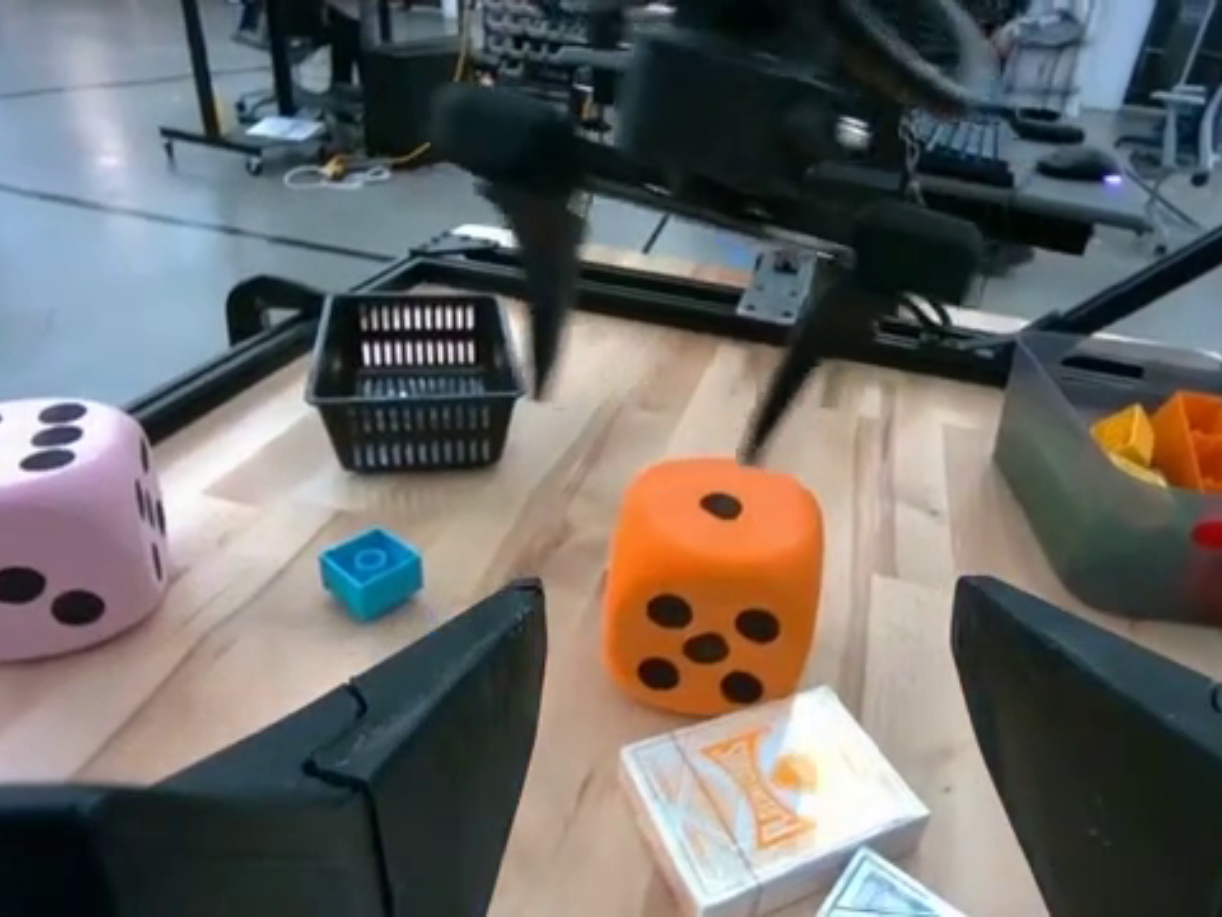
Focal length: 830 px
- What's the minimum gripper opening that fits around the blue brick? (in metres)
- About 0.037 m across.
- Estimate the distance between the camera and the black basket. (in metres)
- Roughly 0.556 m.
- Distance from camera: which is greater, the orange-white card pack seen at (767, 790) or the blue brick?
- The blue brick.
